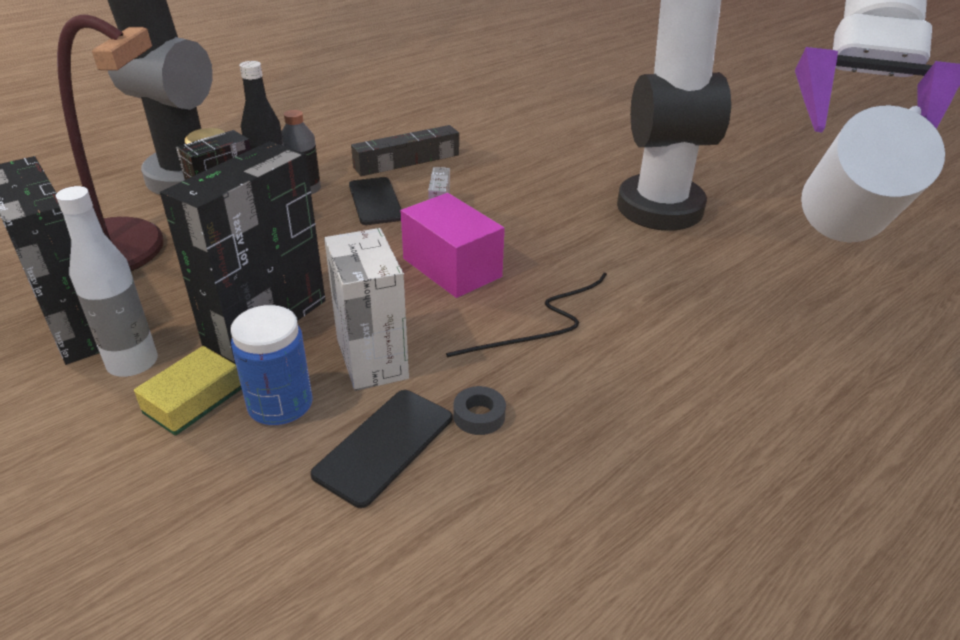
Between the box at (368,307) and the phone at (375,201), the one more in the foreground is the box.
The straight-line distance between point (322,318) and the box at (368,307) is 7.8 inches.
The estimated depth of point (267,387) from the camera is 30.9 inches.
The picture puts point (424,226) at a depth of 40.0 inches.
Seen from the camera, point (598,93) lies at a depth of 65.0 inches.
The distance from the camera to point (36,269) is 32.3 inches.
